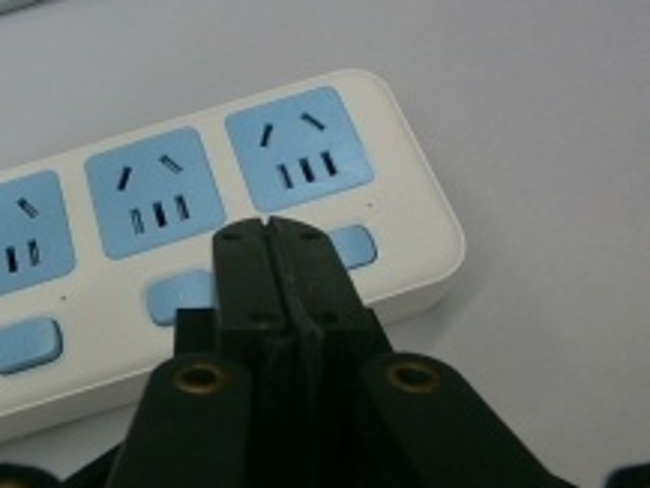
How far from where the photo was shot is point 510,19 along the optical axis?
24.7cm

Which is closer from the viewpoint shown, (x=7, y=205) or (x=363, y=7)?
(x=7, y=205)

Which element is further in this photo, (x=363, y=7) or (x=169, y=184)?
(x=363, y=7)

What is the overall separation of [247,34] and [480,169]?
9.7 cm

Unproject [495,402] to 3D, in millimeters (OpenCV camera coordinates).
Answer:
(46, 43, 190)

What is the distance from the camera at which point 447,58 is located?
0.238m

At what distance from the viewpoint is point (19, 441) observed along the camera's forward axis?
0.574ft

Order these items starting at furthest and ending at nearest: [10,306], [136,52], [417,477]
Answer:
[136,52] → [10,306] → [417,477]

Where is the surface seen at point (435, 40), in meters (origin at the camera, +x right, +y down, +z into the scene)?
(0.039, -0.073, 0.241)

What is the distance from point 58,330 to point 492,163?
5.69 inches

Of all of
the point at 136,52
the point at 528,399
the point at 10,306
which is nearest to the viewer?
the point at 10,306

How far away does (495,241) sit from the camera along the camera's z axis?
210 millimetres

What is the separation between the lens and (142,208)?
0.173 metres

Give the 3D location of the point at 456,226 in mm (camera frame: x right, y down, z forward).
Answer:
(33, -5, 179)

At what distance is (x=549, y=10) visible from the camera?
0.817 ft

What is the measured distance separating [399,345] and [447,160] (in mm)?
65

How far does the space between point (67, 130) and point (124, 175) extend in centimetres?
5.7

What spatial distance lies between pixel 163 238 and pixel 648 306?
0.458ft

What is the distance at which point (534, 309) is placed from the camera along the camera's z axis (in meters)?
0.201

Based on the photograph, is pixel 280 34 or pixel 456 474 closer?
pixel 456 474

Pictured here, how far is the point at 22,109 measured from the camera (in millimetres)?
221

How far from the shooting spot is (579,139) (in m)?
0.226

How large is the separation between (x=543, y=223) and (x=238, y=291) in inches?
5.73
